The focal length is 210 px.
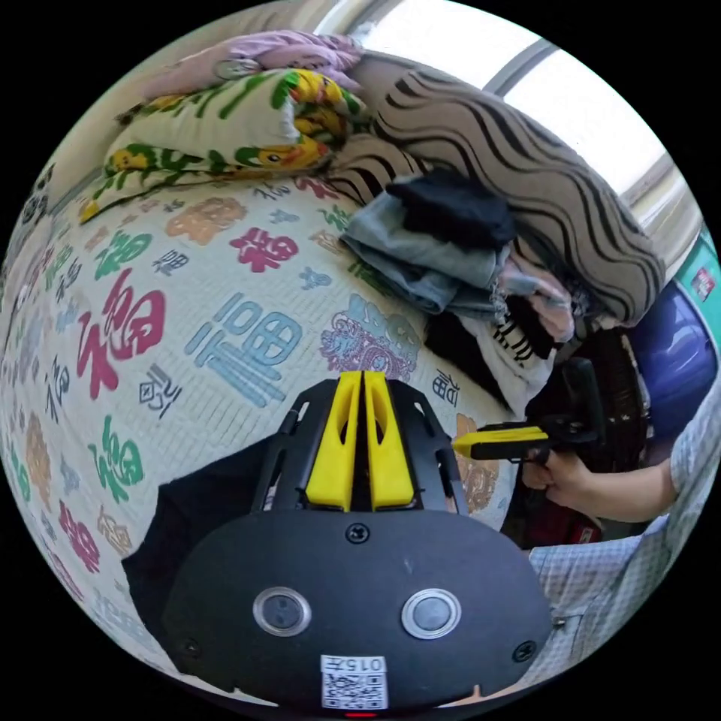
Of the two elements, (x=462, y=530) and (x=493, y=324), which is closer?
(x=462, y=530)

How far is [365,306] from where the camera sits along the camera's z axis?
0.35 m

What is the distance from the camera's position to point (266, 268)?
0.989ft

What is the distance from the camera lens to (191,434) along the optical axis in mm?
187

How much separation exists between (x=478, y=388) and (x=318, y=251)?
1.354 feet

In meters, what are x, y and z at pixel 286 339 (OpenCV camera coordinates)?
(-0.105, -0.039, 0.275)

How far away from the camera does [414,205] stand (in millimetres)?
297

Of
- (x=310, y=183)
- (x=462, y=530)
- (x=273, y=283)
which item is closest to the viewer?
(x=462, y=530)

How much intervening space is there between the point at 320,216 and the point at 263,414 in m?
0.43

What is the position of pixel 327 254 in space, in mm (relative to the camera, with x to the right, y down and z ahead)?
(-69, -212, 362)

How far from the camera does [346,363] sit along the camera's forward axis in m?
0.29

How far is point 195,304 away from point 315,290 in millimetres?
188

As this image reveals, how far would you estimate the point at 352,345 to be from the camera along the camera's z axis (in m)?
0.31

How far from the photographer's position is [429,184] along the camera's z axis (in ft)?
0.98

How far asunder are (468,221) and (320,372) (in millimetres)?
326

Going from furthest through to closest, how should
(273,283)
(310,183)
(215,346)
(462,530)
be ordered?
(310,183) > (273,283) > (215,346) > (462,530)

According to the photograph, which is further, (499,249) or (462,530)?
(499,249)

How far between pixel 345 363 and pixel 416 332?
15.9 cm

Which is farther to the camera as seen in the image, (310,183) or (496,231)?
(310,183)

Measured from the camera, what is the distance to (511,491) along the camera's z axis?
339mm

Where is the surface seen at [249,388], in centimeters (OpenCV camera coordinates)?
(-13.8, 2.6, 23.4)

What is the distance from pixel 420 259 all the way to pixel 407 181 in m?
0.17

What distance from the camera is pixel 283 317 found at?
284mm
